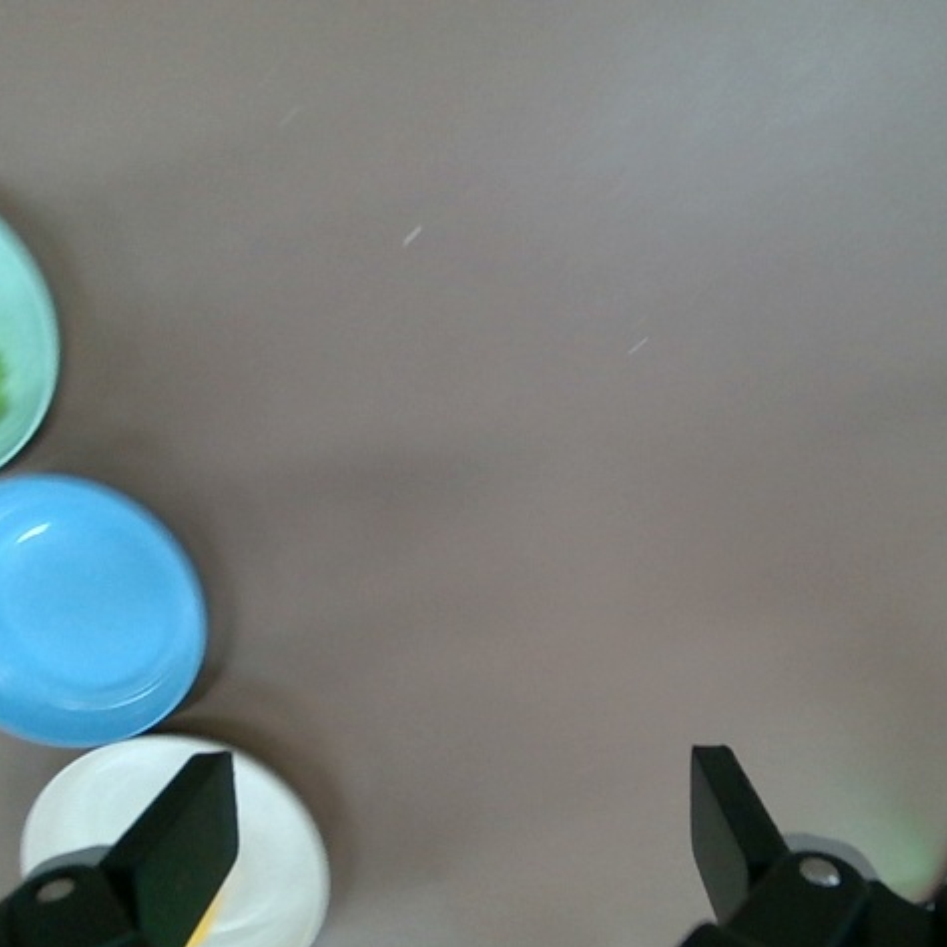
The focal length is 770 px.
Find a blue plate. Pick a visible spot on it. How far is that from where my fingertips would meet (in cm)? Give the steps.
Where the fingertips would meet: pixel (464, 762), depth ≈ 16.4 cm
Blue plate: pixel (56, 599), depth ≈ 55.2 cm
Ahead = object depth - fingertip depth = 55.2 - 16.4 = 38.8 cm
Right of the fingertips ≈ -32.0 cm
Down from the fingertips ≈ 2.5 cm
Distance = √(ahead² + right² + down²) = √(38.8² + (-32.0)² + 2.5²) = 50.4 cm
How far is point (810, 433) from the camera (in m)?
0.515
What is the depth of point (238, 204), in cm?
48.9
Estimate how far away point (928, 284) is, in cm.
48.9
